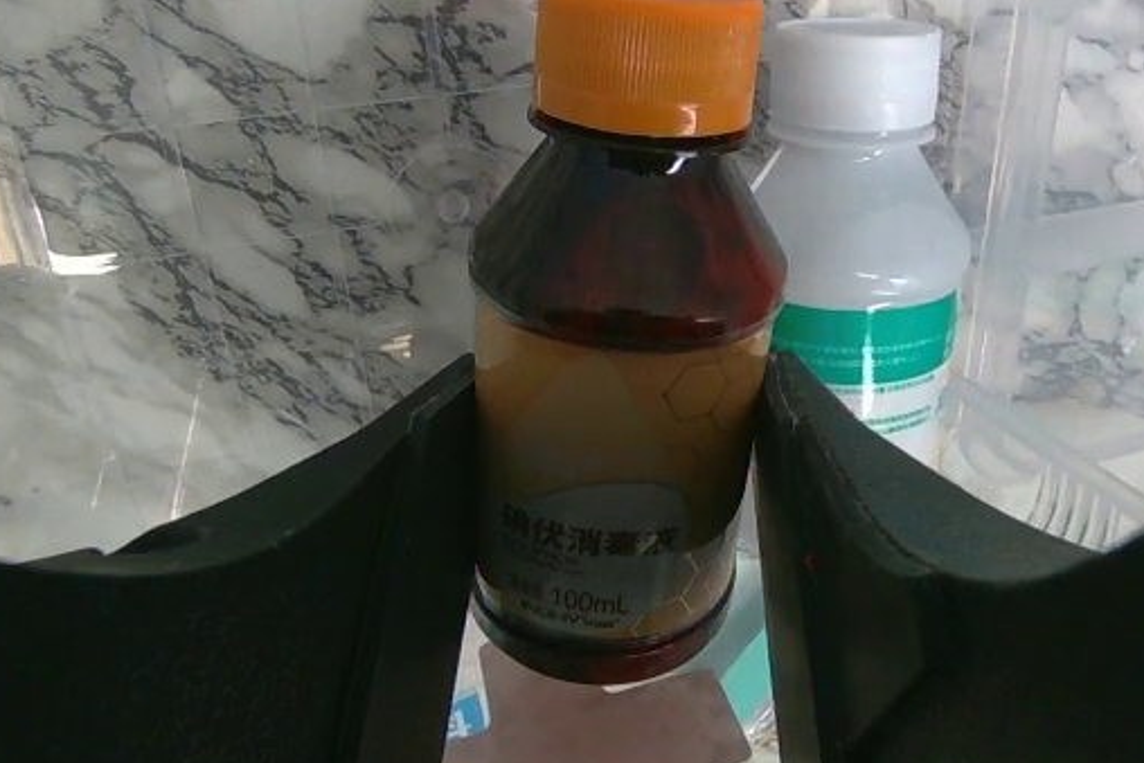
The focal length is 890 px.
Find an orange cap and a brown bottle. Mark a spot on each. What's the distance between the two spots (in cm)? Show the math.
Orange cap: pixel (642, 57), depth: about 10.0 cm
Brown bottle: pixel (627, 262), depth: about 10.6 cm
Offset across the image: about 2.3 cm
Depth offset = 10.6 - 10.0 = 0.6 cm
Distance = sqrt(offset across the image^2 + depth offset^2) = sqrt(2.3^2 + 0.6^2) = 2.4 cm
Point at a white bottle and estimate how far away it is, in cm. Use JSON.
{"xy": [872, 237], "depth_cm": 15.0}
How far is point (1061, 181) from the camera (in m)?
0.215
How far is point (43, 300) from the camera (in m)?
0.144
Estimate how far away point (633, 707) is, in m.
0.143
